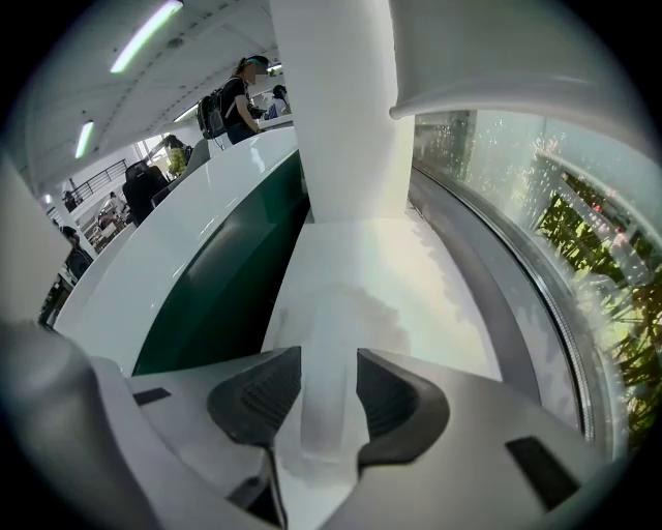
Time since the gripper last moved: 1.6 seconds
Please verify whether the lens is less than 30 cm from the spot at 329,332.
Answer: yes
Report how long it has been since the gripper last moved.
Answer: 1.6 seconds
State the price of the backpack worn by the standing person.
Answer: I can't tell the backpack's price from the photo.
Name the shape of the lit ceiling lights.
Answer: Long, narrow strips
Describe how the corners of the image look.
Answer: Dark, with heavy vignetting
